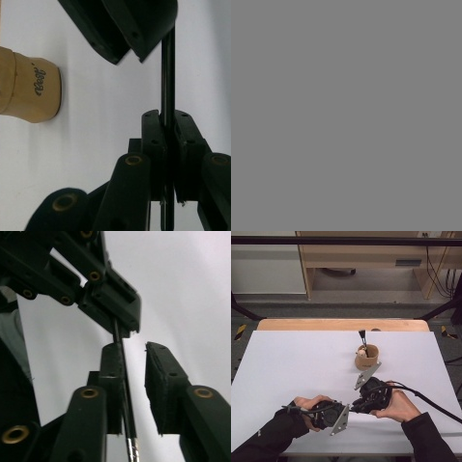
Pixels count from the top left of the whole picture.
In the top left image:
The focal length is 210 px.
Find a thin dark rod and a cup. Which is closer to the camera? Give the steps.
Thin dark rod: pixel (168, 72), depth: about 8.0 cm
Cup: pixel (18, 84), depth: about 22.8 cm
Comparison: 8.0 < 22.8
Closer to the camera: thin dark rod
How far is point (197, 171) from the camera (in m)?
0.071
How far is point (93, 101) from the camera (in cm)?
23.7
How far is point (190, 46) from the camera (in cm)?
17.5
